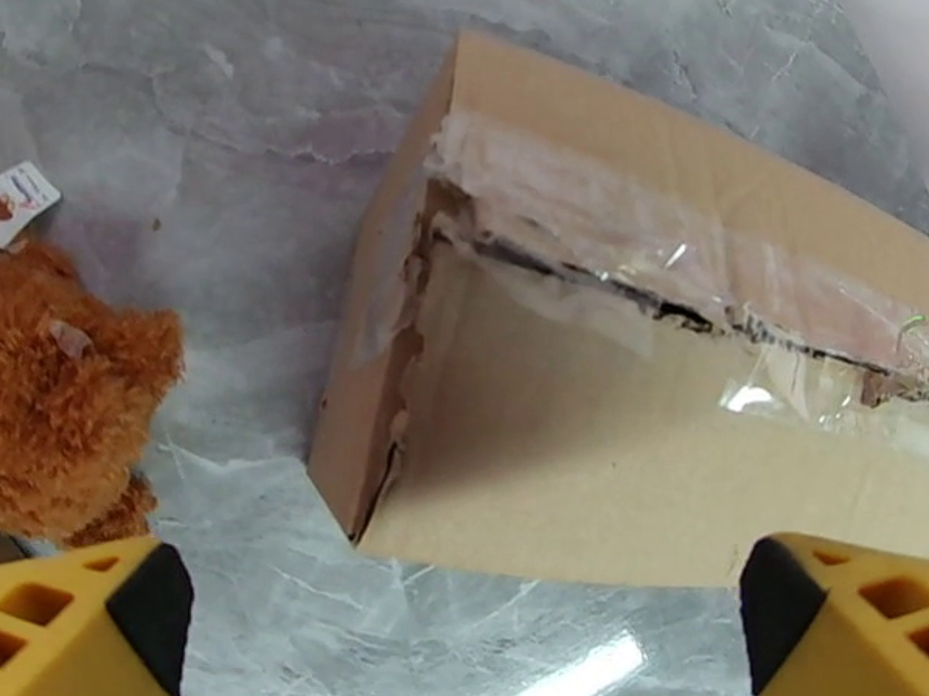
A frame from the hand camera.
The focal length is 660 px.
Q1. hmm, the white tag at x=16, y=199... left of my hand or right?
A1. left

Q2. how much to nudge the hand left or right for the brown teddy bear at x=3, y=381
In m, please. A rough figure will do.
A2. left: 0.16

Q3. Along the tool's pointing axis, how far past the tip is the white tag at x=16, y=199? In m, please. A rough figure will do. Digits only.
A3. 0.18

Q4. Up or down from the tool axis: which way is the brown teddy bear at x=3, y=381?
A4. down

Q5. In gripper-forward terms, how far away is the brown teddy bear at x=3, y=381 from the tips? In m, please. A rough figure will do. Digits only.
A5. 0.07

